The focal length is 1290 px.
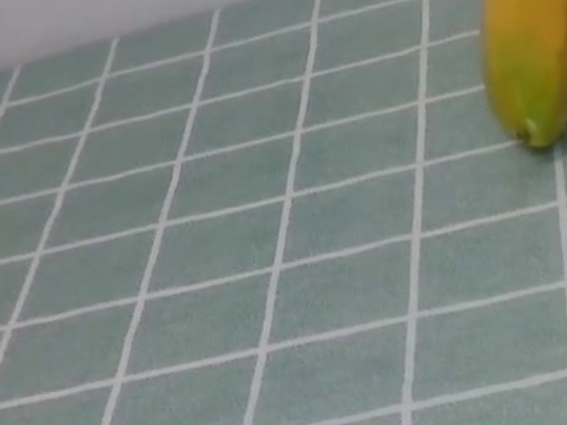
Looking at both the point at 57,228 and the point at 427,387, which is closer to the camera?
the point at 427,387

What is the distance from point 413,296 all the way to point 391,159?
0.075 m

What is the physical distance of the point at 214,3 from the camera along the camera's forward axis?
588mm

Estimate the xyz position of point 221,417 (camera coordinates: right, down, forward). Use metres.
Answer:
(-0.018, 0.058, 0.369)

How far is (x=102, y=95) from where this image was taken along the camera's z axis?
0.555 m

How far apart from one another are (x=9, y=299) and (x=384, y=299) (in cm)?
14.4

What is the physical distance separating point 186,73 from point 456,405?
248 millimetres

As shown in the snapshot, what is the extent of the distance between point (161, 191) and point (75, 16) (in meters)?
0.148

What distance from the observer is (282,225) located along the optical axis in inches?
17.11

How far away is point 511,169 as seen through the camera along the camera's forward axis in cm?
41.2

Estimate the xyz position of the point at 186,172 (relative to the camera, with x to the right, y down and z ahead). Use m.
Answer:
(-0.035, -0.014, 0.484)

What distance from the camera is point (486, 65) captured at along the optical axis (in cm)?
42.3

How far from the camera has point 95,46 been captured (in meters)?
0.595

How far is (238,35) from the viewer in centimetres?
55.6

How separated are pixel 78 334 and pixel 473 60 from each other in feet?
0.559

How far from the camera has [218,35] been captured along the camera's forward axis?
0.562 meters

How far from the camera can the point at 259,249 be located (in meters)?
0.428

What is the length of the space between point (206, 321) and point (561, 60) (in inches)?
5.47

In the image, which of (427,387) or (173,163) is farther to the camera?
(173,163)

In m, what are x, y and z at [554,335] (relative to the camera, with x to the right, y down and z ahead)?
(0.073, 0.033, 0.344)
